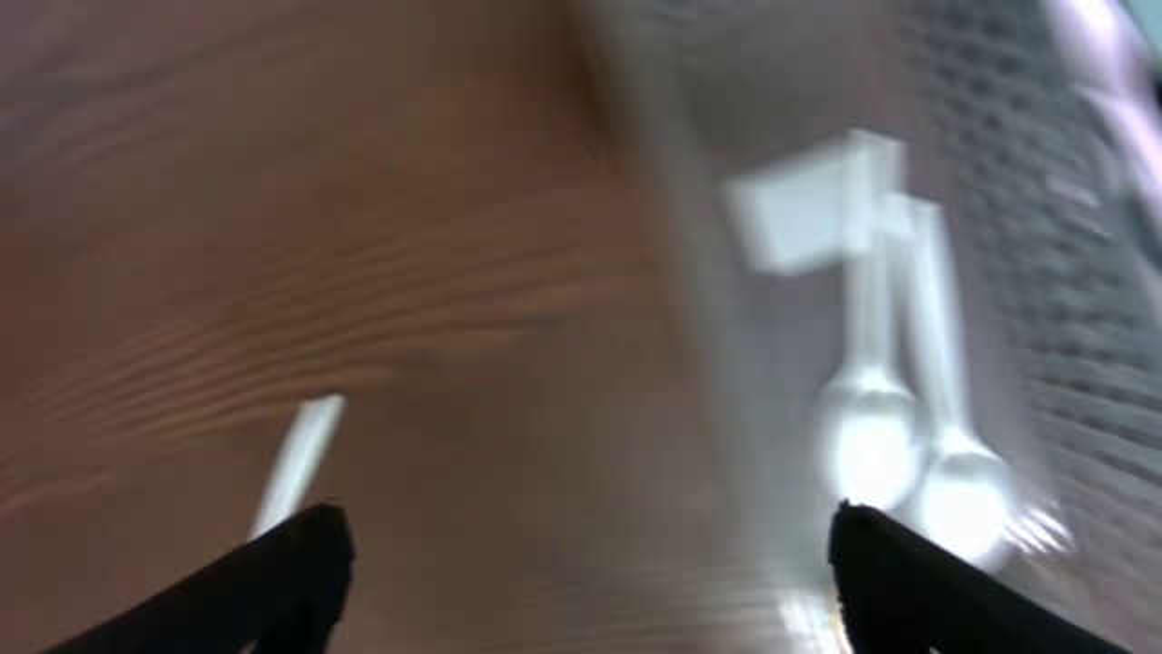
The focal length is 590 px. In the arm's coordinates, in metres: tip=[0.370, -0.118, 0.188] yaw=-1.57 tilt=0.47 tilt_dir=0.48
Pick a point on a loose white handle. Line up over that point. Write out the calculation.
Loose white handle: at (300, 462)
Going straight down, the gripper lands at: (676, 381)
Error right in the picture: about -0.217 m
Error up in the picture: about -0.057 m
Picture right, in the arm's axes = (cos(yaw), sin(yaw)) = (cos(-1.57), sin(-1.57)) = (0.001, -1.000)
Picture up, in the arm's axes = (-sin(yaw), cos(yaw)) = (1.000, 0.001)
Move = error right * picture right + error up * picture up = -0.217 * (0.001, -1.000) + (-0.057) * (1.000, 0.001) = (-0.057, 0.217) m
Target = tip + move = (0.370, -0.118) + (-0.057, 0.217) = (0.313, 0.099) m
Distance to move = sqrt((-0.057)^2 + 0.217^2) = 0.224 m
Already lined up (within 0.02 m)? 0.224 >= 0.02, so no
